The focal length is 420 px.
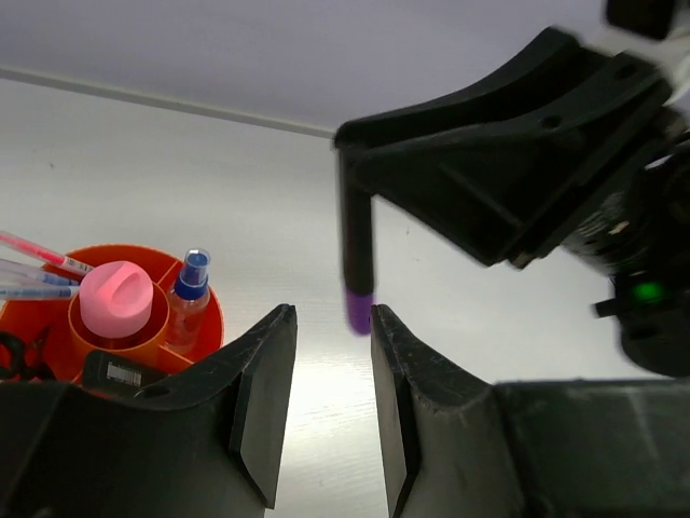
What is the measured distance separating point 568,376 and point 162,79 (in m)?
0.732

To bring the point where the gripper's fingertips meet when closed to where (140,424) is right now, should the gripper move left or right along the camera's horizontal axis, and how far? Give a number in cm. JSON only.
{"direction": "left", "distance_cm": 1.7}

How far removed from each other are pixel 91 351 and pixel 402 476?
254 mm

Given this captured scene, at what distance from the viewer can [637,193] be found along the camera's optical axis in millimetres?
210

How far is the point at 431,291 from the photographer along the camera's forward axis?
23.35 inches

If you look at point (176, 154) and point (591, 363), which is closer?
point (176, 154)

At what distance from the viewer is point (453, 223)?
188 millimetres

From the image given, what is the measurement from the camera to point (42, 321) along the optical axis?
30.6 cm

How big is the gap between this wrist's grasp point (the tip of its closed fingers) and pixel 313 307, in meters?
0.351

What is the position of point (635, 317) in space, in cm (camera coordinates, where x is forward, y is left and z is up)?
(23.7, -16.3, -3.0)

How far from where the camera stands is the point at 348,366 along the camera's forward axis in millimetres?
471

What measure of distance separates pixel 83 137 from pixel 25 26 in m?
0.158

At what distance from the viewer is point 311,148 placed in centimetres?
67.1

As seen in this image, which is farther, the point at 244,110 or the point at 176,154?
the point at 244,110

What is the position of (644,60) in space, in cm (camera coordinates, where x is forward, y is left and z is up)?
(16.4, -11.7, 8.0)

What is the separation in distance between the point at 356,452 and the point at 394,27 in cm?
58.2

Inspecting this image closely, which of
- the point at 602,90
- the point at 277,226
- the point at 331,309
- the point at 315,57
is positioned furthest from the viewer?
the point at 315,57

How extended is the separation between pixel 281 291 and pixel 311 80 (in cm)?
36.8

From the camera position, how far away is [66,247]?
1.371 ft

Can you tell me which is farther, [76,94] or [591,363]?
[591,363]

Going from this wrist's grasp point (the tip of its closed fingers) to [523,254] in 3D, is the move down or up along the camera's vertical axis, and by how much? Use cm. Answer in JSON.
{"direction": "up", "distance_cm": 2.1}

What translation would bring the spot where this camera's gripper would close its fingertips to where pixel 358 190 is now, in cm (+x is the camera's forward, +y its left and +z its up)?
(2.7, -1.0, 4.7)

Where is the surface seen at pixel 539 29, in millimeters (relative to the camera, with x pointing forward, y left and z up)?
(681, -313, 384)

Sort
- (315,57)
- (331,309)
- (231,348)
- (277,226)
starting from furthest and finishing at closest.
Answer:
1. (315,57)
2. (277,226)
3. (331,309)
4. (231,348)

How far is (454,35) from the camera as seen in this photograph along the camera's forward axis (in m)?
0.656

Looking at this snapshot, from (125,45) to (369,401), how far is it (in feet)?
1.821

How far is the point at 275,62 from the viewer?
24.67 inches
